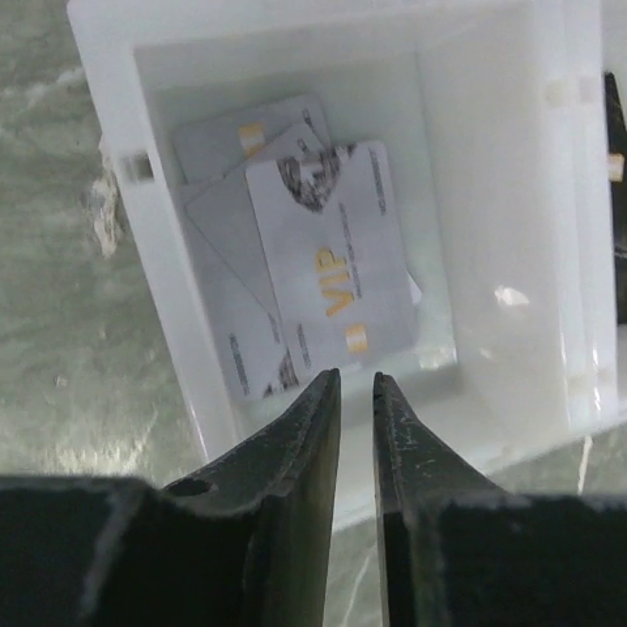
Is the white bin at [154, 248] still farther away than 3.2 cm along the line the tool tip is pointing?
1. No
2. Yes
Answer: 1
Lateral offset direction of the white bin at [154, 248] relative to the TCP: left or right?
1. left
2. right
Answer: 1
